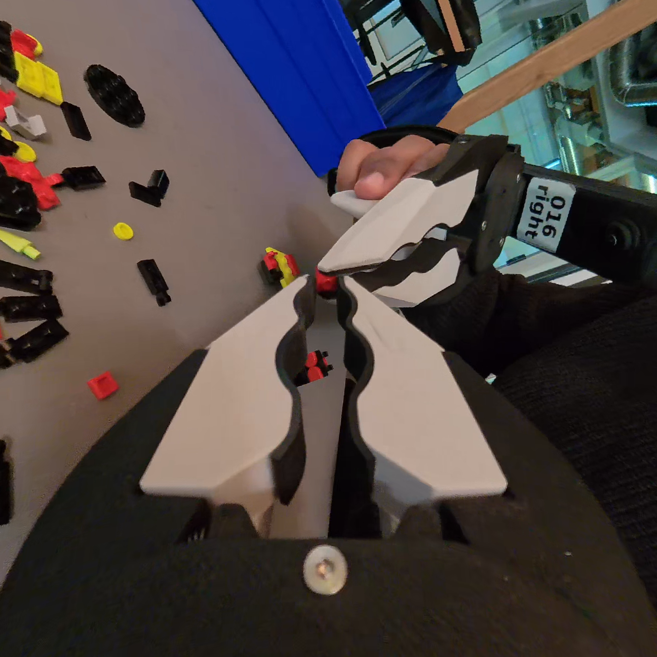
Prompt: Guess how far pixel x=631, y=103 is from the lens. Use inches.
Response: It's roughly 119.9 in from the lens.

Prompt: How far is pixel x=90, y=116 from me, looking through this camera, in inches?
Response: Maybe 7.1 in.

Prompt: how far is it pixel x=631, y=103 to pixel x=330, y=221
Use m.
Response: roughly 4.065 m

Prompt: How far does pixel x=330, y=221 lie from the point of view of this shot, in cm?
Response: 45.0 cm.

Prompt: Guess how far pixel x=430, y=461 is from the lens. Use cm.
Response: Close to 6.9 cm.

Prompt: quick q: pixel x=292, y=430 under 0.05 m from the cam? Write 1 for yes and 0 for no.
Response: 0

